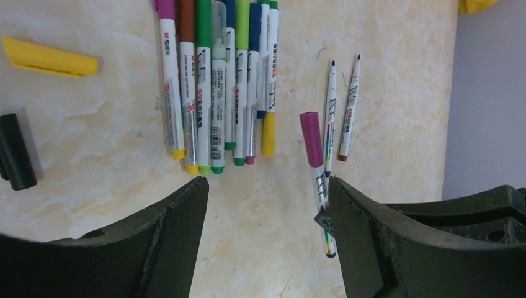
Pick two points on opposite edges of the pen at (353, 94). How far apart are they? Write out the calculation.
True size: about 13.6 cm
Edges: (342, 160), (360, 54)
Size in pixels = sqrt((360 - 342)^2 + (160 - 54)^2) = 108 px
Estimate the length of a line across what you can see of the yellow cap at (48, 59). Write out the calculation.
True size: about 1.4 cm
Edges: (45, 72), (51, 48)
Size in pixels = sqrt((51 - 45)^2 + (72 - 48)^2) = 25 px
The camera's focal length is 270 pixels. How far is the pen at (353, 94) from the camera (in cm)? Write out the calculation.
Depth = focal length * true size / size in pixels = 270 * 13.6 / 108 = 34.0 cm
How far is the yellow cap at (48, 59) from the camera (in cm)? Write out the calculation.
Depth = focal length * true size / size in pixels = 270 * 1.4 / 25 = 15.1 cm
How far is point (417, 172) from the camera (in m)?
0.501
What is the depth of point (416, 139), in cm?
47.9
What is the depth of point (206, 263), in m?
0.240
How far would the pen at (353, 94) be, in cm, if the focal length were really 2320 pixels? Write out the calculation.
Depth = focal length * true size / size in pixels = 2320 * 13.6 / 108 = 292.1 cm
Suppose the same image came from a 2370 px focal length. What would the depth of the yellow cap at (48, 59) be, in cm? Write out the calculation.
Depth = focal length * true size / size in pixels = 2370 * 1.4 / 25 = 132.7 cm
